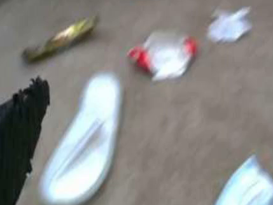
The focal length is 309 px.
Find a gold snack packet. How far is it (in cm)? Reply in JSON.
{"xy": [61, 38], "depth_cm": 77.4}
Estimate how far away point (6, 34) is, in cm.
84.2
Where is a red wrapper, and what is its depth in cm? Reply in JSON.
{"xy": [163, 55], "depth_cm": 69.8}
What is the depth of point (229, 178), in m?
0.500
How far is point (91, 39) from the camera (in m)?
0.806
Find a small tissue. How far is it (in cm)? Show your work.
Pixel: (228, 26)
Opposite edges: (207, 28), (250, 22)
Apparent size = √((250 − 207)² + (28 − 22)²) = 43 px
Physical size ≈ 11.2 cm
Depth = focal length × physical size / apparent size = 309 × 11.2 / 43 = 80.5 cm
